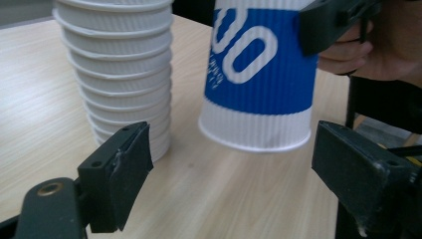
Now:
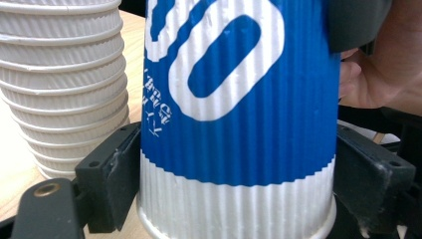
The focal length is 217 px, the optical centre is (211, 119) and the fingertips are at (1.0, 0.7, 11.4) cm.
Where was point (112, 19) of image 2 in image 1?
[165, 15]
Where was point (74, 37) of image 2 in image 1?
[137, 31]
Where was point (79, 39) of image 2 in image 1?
[141, 33]
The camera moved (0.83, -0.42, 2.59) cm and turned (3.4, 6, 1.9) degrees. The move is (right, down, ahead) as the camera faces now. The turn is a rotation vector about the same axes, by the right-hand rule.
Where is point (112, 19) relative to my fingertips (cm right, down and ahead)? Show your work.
Same point in image 1: (165, 15)
Lens distortion: small
Without the rotation = (165, 15) rotated by (-3.4, -6, -1.9) degrees = (139, 30)
Parallax in x = 139 - 112 = 27 px
Pixels from centre = 139 - 211 = -72 px
Depth = (focal length * move right - pixels from centre * move ahead) / parallax = (217 * 0.83 - (-72) * 2.59) / 27 = (180.11 - (-186.48)) / 27 = 366.59 / 27 = 13.6 cm
Right of the camera = (x - centre x) * depth / focal length = (112 - 211) * 13.6 / 217 = -6.2 cm
Down from the camera = (y - centre y) * depth / focal length = (19 - 119) * 13.6 / 217 = -6.3 cm
From the fingertips = (right, down, depth) - fingertips = (-6.2, -6.3, 13.6) - (1.0, 0.7, 11.4) = (-7.2, -7.0, 2.2) cm
Between the fingers? no
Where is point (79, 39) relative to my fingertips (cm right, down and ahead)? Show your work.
Same point in image 1: (141, 33)
Lens distortion: small
Without the rotation = (141, 33) rotated by (-3.4, -6, -1.9) degrees = (114, 47)
Parallax in x = 114 - 79 = 35 px
Pixels from centre = 114 - 211 = -97 px
Depth = (focal length * move right - pixels from centre * move ahead) / parallax = (217 * 0.83 - (-97) * 2.59) / 35 = (180.11 - (-251.23)) / 35 = 431.34 / 35 = 12.3 cm
Right of the camera = (x - centre x) * depth / focal length = (79 - 211) * 12.3 / 217 = -7.5 cm
Down from the camera = (y - centre y) * depth / focal length = (39 - 119) * 12.3 / 217 = -4.5 cm
From the fingertips = (right, down, depth) - fingertips = (-7.5, -4.5, 12.3) - (1.0, 0.7, 11.4) = (-8.5, -5.2, 0.9) cm
Between the fingers? no
